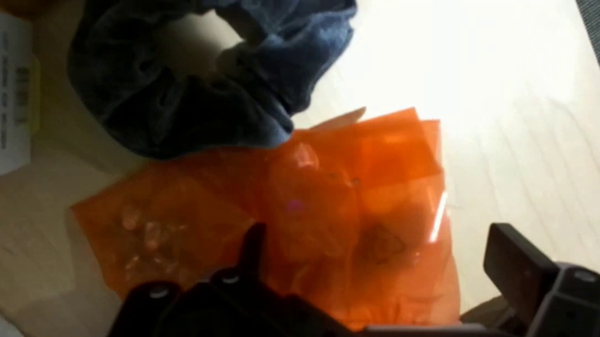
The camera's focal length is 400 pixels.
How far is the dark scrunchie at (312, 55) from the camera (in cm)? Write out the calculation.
True size ≈ 8.4 cm
Edges: (69, 79), (318, 79)
Apparent size = 318 - 69 = 249 px
Distance = focal length * true size / apparent size = 400 * 8.4 / 249 = 13.5 cm
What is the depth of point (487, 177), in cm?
19.2
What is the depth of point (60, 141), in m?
0.155
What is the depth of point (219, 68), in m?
0.153
